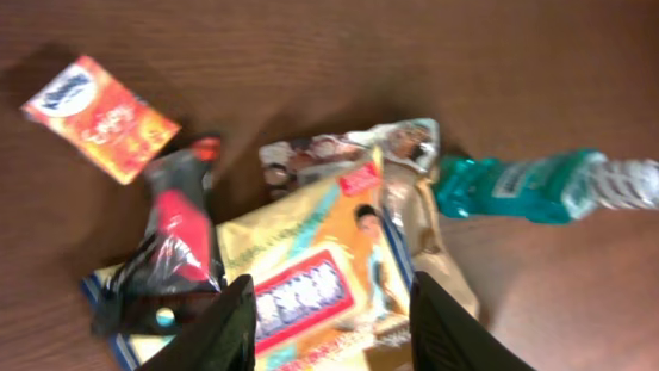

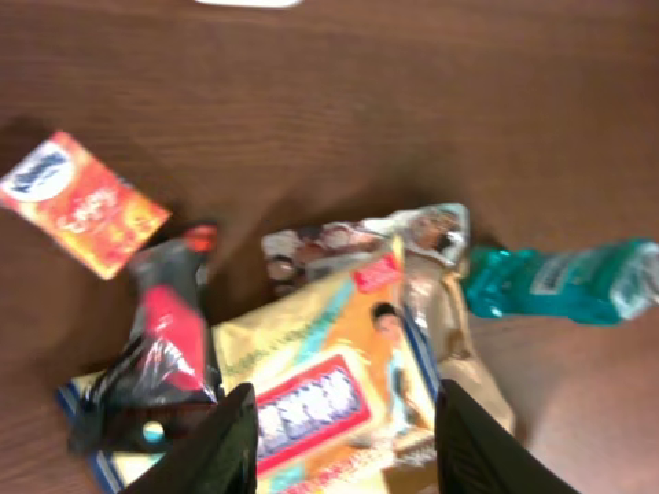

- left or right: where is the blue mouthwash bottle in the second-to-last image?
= right
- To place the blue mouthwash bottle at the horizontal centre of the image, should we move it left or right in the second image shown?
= left
